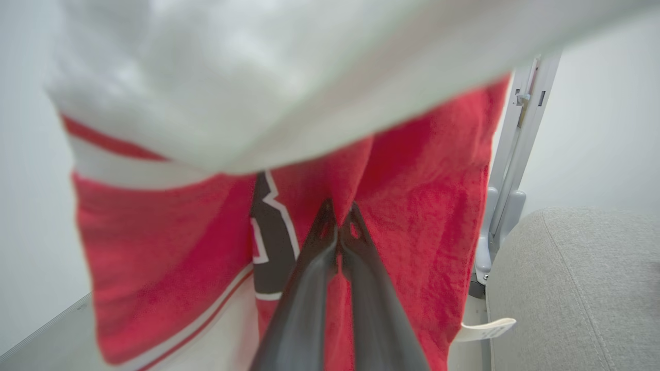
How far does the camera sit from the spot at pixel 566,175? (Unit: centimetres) 62.1 centimetres
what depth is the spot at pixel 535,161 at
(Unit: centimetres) 63.5 centimetres
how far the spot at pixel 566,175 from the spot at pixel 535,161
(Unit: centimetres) 8.3 centimetres
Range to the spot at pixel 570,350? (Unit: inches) 9.9 inches
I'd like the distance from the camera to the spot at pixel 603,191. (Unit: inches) 23.8 inches
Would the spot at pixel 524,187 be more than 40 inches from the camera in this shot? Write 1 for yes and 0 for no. 0
